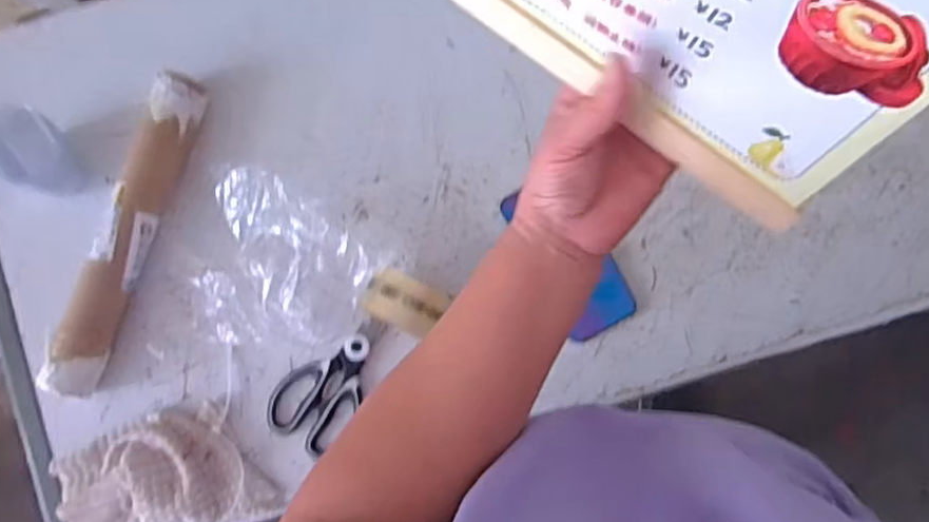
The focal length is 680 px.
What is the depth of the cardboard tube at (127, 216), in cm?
67.3
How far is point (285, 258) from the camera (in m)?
0.636
